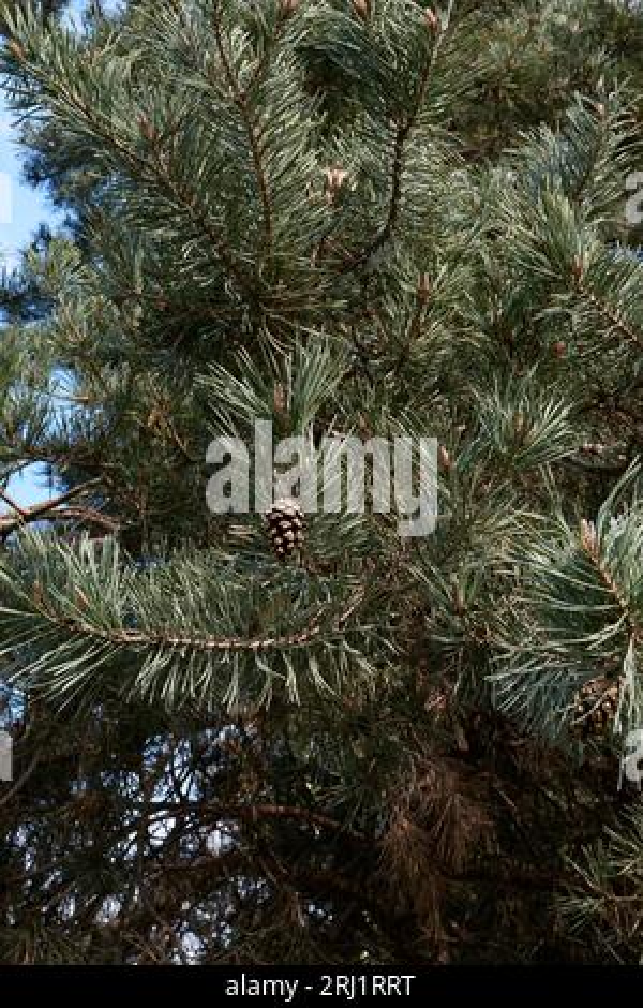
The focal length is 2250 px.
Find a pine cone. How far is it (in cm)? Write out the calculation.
Pixel: (596, 706)
Endpoints: (579, 736), (609, 680)
Apparent size = √((609 − 579)² + (736 − 680)²) = 64 px
Physical size ≈ 4.5 cm
Depth = focal length × physical size / apparent size = 2250 × 4.5 / 64 = 158.2 cm
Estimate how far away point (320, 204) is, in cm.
178.1
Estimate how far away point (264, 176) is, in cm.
173.0
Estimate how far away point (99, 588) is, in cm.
163.9
